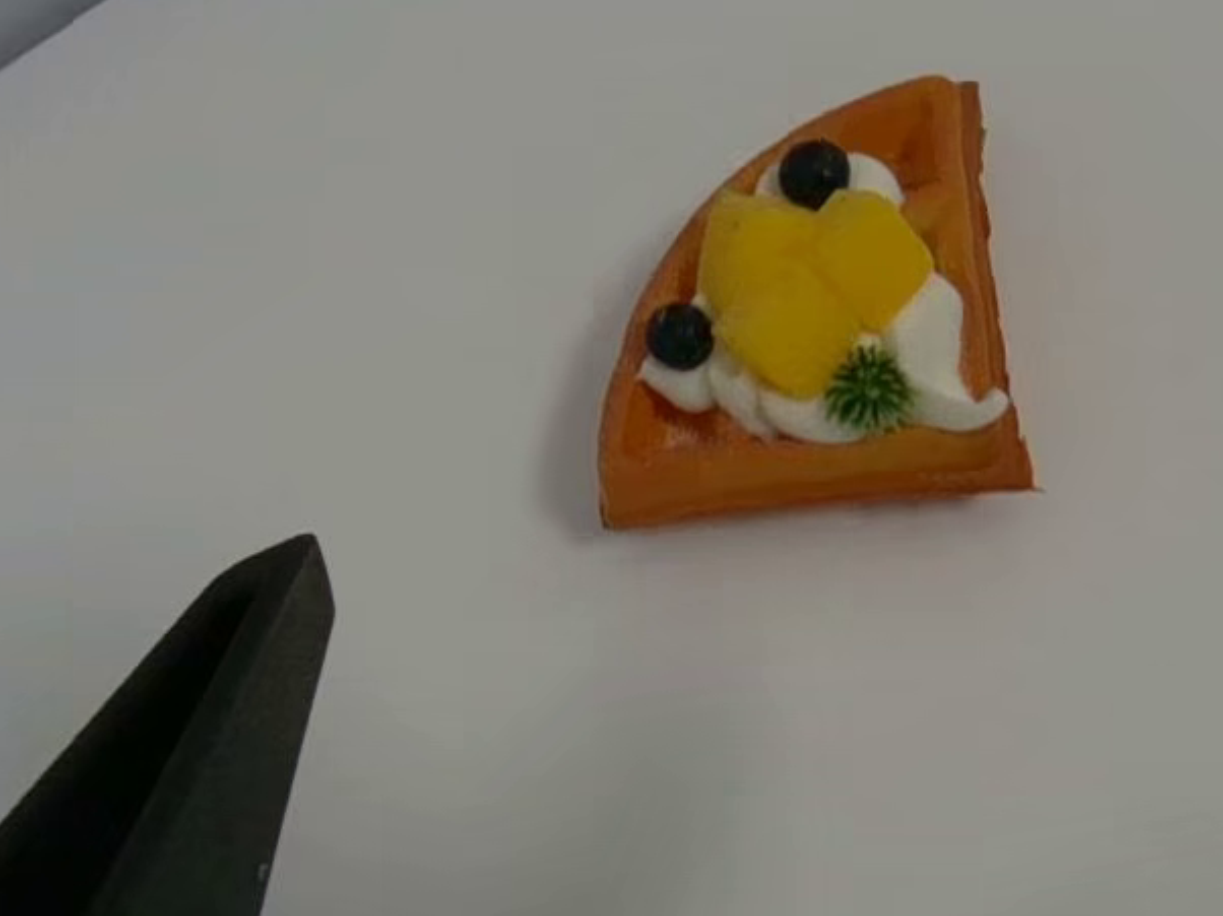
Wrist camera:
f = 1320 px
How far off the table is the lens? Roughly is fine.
The camera is 27 centimeters above the table.

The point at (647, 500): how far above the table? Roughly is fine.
Measured up from the table, the point at (647, 500) is at 3 centimeters.

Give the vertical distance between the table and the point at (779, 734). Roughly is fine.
Relative to the table, the height of the point at (779, 734) is 0 centimeters.

